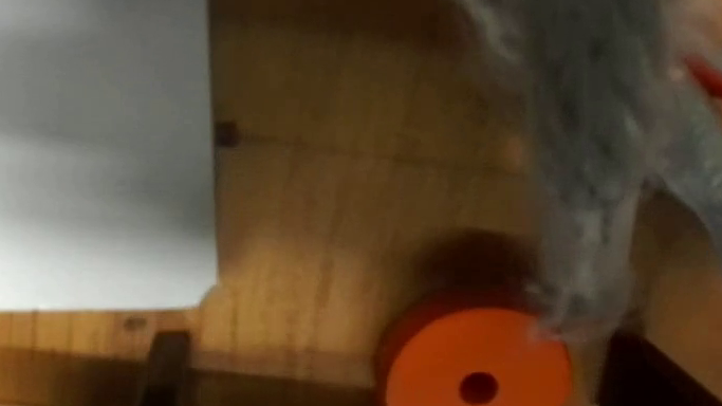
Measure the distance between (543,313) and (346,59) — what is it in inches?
2.08

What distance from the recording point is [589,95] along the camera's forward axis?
0.338 ft

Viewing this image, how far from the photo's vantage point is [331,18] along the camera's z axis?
131mm

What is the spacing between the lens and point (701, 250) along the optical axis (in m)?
0.155

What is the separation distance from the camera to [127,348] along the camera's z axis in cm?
14.7

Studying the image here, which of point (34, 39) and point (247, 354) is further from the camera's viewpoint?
point (247, 354)

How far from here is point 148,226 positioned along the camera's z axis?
0.373ft

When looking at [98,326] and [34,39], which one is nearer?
[34,39]

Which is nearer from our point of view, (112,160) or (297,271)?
(112,160)

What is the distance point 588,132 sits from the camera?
0.105 meters

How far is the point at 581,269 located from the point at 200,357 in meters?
0.075

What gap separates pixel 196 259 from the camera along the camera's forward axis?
0.116 meters

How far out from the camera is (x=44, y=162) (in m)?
0.108

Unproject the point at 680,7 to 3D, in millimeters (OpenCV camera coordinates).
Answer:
(36, -22, 98)

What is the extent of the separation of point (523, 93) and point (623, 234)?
0.080 ft

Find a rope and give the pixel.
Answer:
(578,121)

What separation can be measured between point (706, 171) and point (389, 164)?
50mm

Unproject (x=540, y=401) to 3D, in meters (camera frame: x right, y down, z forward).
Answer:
(0.033, 0.038, 0.149)
